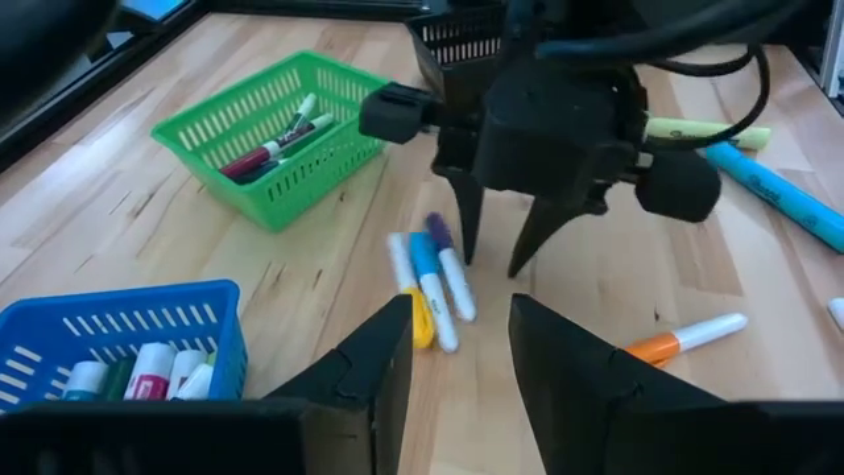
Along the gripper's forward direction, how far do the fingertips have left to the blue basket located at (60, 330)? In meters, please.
0.090 meters
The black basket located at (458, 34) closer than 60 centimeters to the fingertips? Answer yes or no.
yes
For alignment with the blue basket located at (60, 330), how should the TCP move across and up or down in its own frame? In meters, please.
left 0.197 meters, down 0.061 meters
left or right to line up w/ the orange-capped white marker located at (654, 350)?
right
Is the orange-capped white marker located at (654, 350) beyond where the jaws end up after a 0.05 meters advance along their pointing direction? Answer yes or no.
yes
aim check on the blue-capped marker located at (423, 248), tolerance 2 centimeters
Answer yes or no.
no
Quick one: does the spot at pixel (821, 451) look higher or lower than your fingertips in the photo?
lower
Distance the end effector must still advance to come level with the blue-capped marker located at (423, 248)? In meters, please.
0.166 meters
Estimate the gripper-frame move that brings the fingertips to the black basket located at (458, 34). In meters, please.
right 0.024 meters, up 0.108 meters, forward 0.403 meters
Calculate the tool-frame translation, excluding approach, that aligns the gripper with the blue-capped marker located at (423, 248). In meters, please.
left 0.011 meters, down 0.045 meters
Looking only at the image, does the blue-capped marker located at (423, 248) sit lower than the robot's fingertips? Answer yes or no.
no
